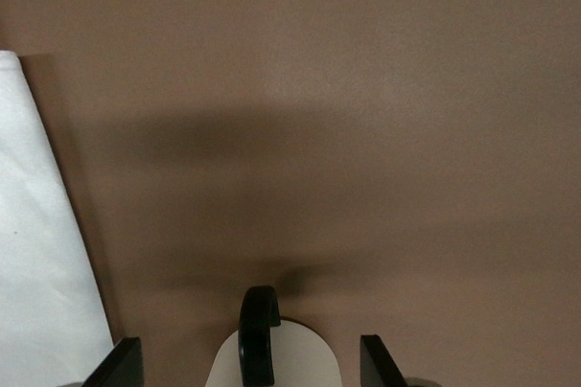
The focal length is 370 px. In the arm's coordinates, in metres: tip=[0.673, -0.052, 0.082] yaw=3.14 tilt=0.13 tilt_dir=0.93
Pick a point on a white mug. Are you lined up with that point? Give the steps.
White mug: at (272, 384)
Where the gripper would land: (259, 308)
Gap right in the picture ≈ 0.007 m
Gap up in the picture ≈ -0.035 m
Picture right, in the arm's axes = (cos(yaw), sin(yaw)) = (cos(3.14), sin(3.14)) = (-1.000, 0.002)
Picture up, in the arm's axes = (-sin(yaw), cos(yaw)) = (-0.002, -1.000)
Move = gap right × picture right + gap up × picture up = 0.007 × (-1.000, 0.002) + (-0.035) × (-0.002, -1.000) = (-0.007, 0.035) m
New position = tip + move = (0.673, -0.052) + (-0.007, 0.035) = (0.666, -0.017) m
Length of the move = √((-0.007)² + 0.035²) = 0.036 m
Lined up (within 0.02 m)? 0.036 ≥ 0.02, so no
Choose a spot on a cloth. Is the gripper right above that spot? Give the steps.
Cloth: at (38, 333)
Where the gripper would land: (259, 308)
Gap right in the picture ≈ -0.168 m
Gap up in the picture ≈ -0.052 m
Picture right, in the arm's axes = (cos(yaw), sin(yaw)) = (cos(3.14), sin(3.14)) = (-1.000, 0.002)
Picture up, in the arm's axes = (-sin(yaw), cos(yaw)) = (-0.002, -1.000)
Move = gap right × picture right + gap up × picture up = -0.168 × (-1.000, 0.002) + (-0.052) × (-0.002, -1.000) = (0.168, 0.052) m
New position = tip + move = (0.673, -0.052) + (0.168, 0.052) = (0.841, 0.000) m
Length of the move = √(0.168² + 0.052²) = 0.176 m
Lined up (within 0.02 m)? 0.176 ≥ 0.02, so no
